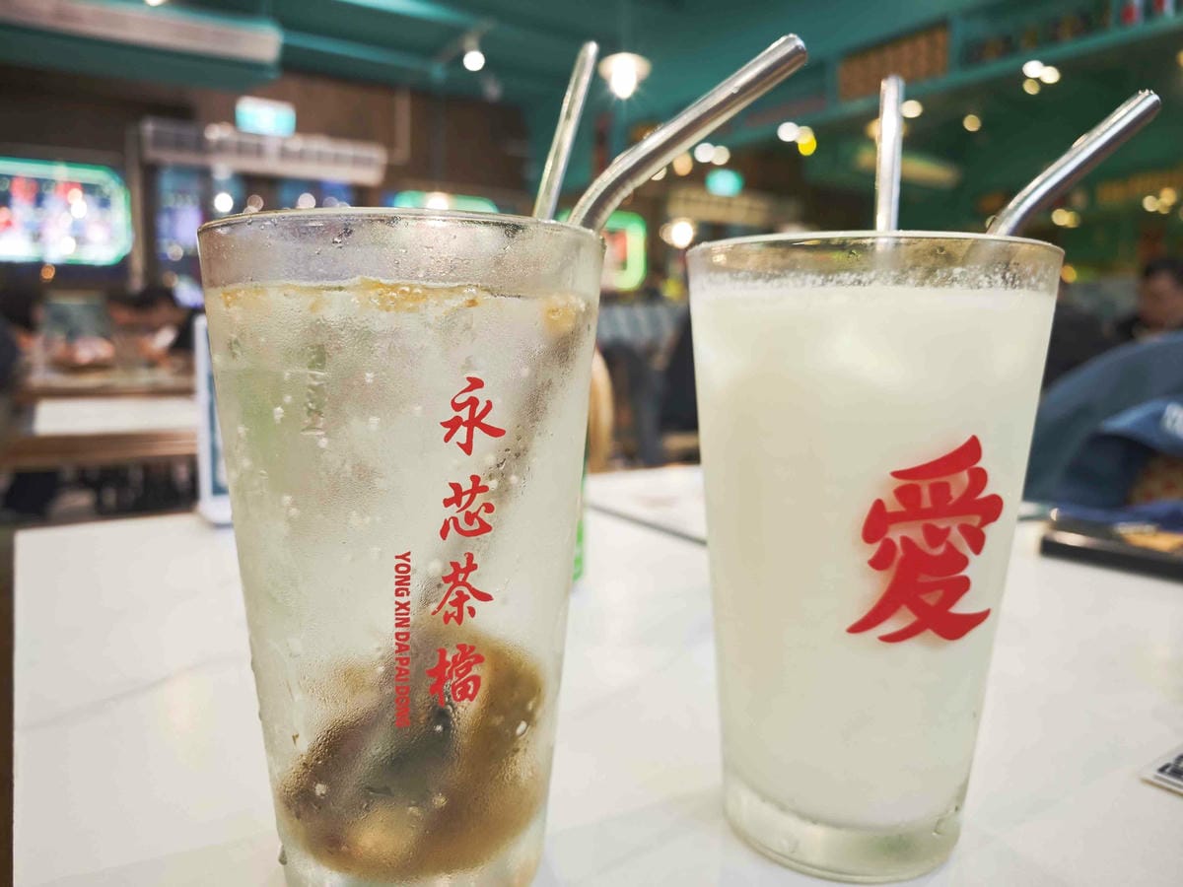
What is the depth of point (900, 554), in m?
0.166
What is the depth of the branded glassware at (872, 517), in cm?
21.1
